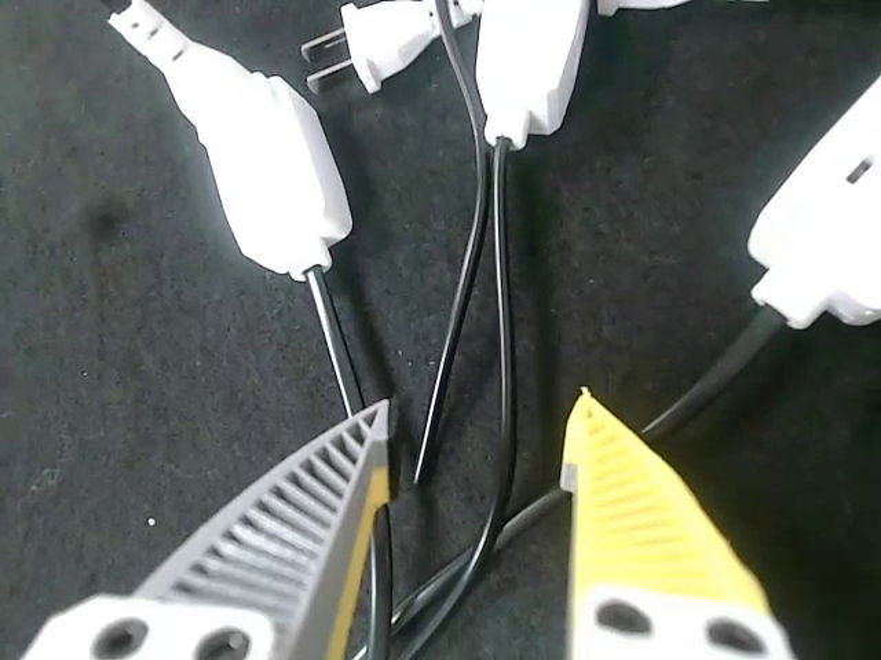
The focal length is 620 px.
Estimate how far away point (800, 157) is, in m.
0.14
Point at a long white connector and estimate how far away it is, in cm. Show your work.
Pixel: (277, 175)
Endpoints: (206, 148), (298, 95)
Size in the image = sqrt((298 - 206)^2 + (148 - 95)^2) = 106 px
Actual size: about 2.9 cm
Depth = focal length * actual size / size in the image = 620 * 2.9 / 106 = 17.0 cm
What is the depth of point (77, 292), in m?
0.22
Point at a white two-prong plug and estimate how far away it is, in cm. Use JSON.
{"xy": [387, 33], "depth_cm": 17.0}
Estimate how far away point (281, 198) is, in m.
0.17
